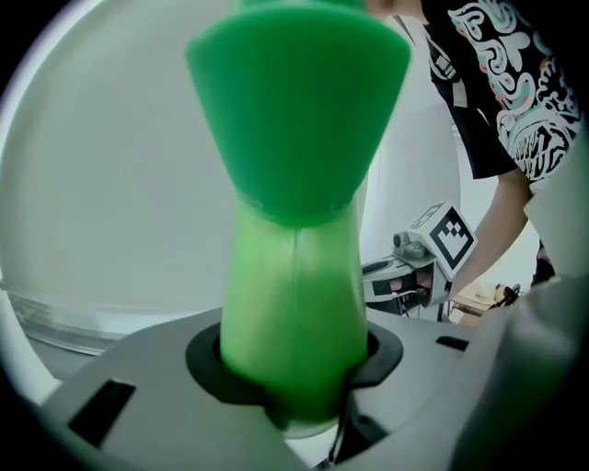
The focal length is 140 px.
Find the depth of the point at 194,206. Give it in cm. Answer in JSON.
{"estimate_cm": 12.7}
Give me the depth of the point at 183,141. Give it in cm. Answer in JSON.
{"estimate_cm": 10.1}
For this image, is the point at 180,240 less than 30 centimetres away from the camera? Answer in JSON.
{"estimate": true}
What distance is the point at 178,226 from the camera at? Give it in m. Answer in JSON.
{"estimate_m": 0.122}
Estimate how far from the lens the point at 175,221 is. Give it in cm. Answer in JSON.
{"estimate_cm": 11.9}
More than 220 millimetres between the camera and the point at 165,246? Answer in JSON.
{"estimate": false}
